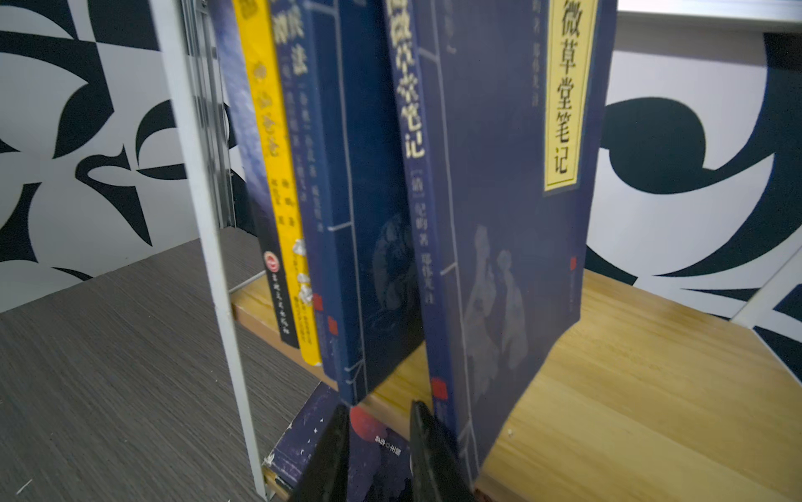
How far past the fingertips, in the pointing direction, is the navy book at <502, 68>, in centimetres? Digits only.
4.3
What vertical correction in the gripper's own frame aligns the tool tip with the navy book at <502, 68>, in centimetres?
up: 9.7
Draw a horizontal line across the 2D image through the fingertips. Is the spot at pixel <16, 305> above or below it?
above
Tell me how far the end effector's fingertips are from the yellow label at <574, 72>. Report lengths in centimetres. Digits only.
15.2
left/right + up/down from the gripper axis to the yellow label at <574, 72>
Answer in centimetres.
right: 8.2 and up: 9.9
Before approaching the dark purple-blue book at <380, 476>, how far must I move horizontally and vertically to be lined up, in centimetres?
left: 0.5 and down: 13.2
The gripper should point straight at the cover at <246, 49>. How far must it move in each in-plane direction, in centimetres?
left: 4.0 and up: 10.0
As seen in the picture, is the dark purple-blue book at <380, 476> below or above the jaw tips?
below
